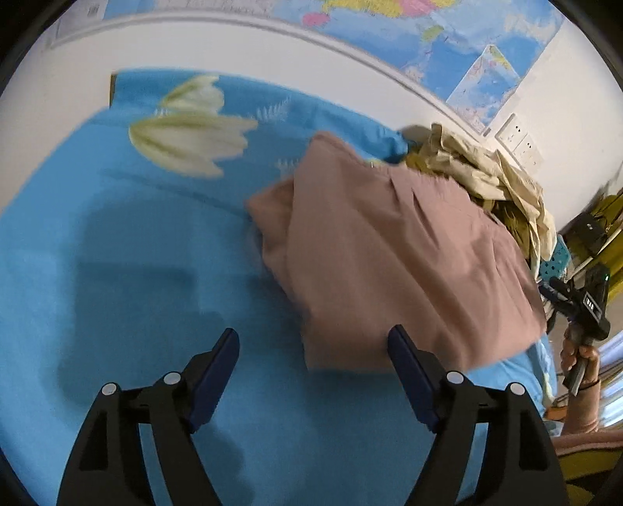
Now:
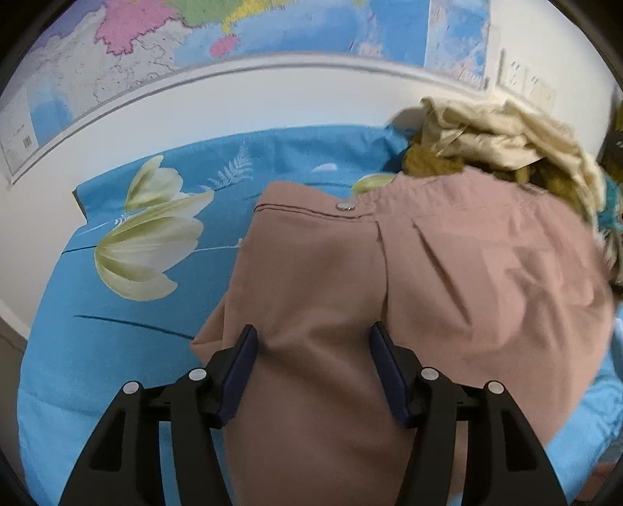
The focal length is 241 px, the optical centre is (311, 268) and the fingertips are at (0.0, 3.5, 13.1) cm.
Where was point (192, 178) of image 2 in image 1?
[233, 106]
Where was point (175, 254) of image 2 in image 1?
[222, 153]
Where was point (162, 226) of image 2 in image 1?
[210, 130]
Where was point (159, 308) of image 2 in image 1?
[205, 186]
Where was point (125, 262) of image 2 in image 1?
[171, 144]
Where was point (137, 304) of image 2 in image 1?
[181, 177]
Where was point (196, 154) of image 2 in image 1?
[246, 89]
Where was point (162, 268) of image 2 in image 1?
[211, 159]
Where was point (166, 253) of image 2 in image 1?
[214, 150]
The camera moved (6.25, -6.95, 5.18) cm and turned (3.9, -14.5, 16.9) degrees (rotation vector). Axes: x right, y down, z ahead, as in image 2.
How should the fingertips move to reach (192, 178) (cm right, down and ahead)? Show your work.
In image 1: (233, 106)
Lens distortion: too large to triangulate
Estimated depth ≈ 27.5 cm
Right of the camera ≈ -15.8 cm
Down from the camera ≈ -11.8 cm
From the fingertips = (right, down, depth) - fingertips = (-15.8, -11.8, 27.5) - (0.0, 3.5, 13.1) = (-15.8, -15.3, 14.4) cm
Would closing now pinch that exact spot? no
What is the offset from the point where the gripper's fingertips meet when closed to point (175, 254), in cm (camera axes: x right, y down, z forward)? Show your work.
In image 1: (222, 153)
Lens distortion: large, but it mostly cancels out here
Without the rotation = (222, 153) rotated by (-3.9, 14.5, -16.9) degrees = (263, 199)
Disparity in x = 263 - 175 = 88 px
Pixels from centre = 263 - 311 = -48 px
Depth = (focal length · move right - pixels from centre · move ahead) / disparity = (241 · 6.25 - (-48) · 5.18) / 88 = (1506.25 - (-248.64)) / 88 = 1754.89 / 88 = 19.9 cm
Right of the camera ≈ -12.7 cm
Down from the camera ≈ -1.3 cm
From the fingertips = (right, down, depth) - fingertips = (-12.7, -1.3, 19.9) - (0.0, 3.5, 13.1) = (-12.7, -4.8, 6.8) cm
Would closing now pinch that exact spot? no
